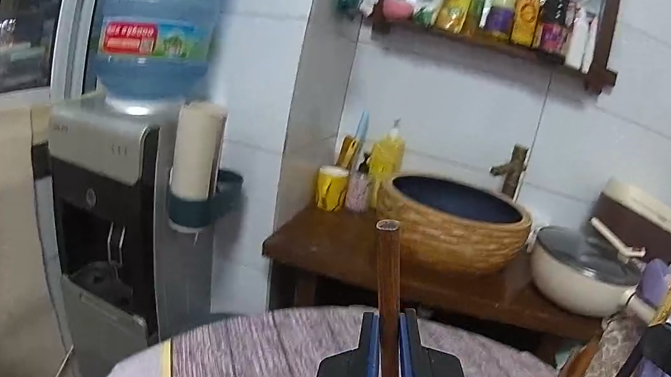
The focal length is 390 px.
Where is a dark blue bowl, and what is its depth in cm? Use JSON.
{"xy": [457, 221], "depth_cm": 77.1}
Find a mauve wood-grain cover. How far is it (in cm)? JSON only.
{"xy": [234, 367], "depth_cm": 45.5}
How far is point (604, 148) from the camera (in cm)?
106.5
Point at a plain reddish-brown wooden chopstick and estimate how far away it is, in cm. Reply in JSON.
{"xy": [387, 278], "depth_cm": 10.9}
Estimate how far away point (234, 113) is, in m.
0.803
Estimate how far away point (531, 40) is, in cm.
93.0
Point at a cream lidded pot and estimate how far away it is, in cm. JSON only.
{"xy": [585, 265], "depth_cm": 75.0}
